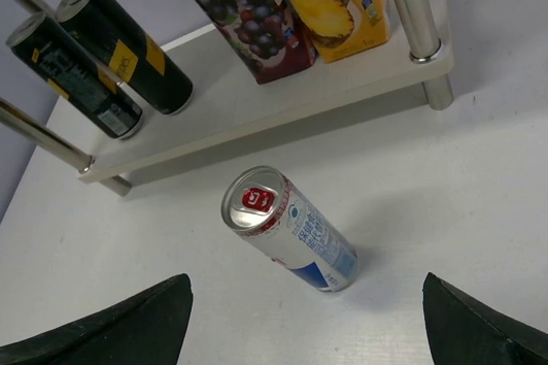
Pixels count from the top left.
To grasp the silver-topped can at (266, 210), the jaws have to slide left.
Depth-wise, along the approach, the silver-topped can at (266, 210) lies in front of the fingers by 10 cm.
The lateral move that lines the hand up with the dark can at (92, 17) is 22 cm to the left.
Right now, the shelf leg at (424, 37) is 27 cm from the gripper tips.
The gripper's remaining advance to be level with the dark can at (92, 17) is 32 cm.
